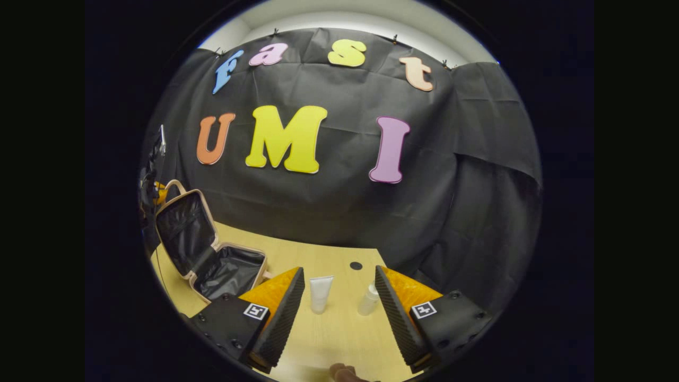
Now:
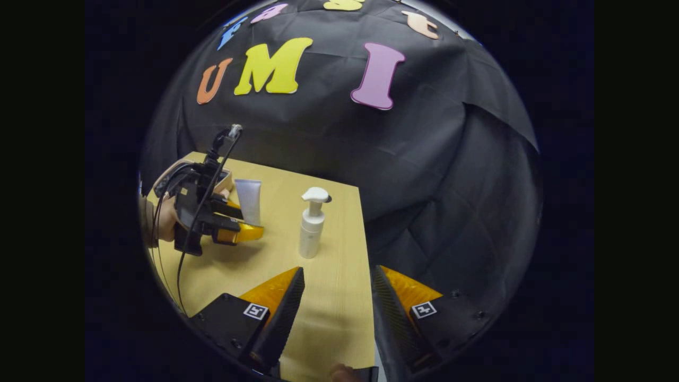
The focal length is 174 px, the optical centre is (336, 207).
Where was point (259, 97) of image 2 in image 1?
[277, 173]
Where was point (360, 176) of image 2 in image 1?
[377, 239]
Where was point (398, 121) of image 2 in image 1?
[405, 187]
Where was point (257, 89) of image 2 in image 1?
[273, 164]
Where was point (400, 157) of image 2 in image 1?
[410, 218]
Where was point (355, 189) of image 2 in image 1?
[375, 250]
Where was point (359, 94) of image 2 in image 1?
[376, 173]
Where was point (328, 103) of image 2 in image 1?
[347, 180]
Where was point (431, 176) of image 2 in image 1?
[435, 226]
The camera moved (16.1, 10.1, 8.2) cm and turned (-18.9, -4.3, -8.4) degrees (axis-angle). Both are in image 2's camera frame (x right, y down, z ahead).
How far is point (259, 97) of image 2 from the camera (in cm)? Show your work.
Match in image 1: (277, 173)
Lens distortion: too large to triangulate
Depth ~ 53.9 cm
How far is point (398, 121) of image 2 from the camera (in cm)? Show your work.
Match in image 1: (405, 187)
Lens distortion: too large to triangulate
Depth ~ 59.3 cm
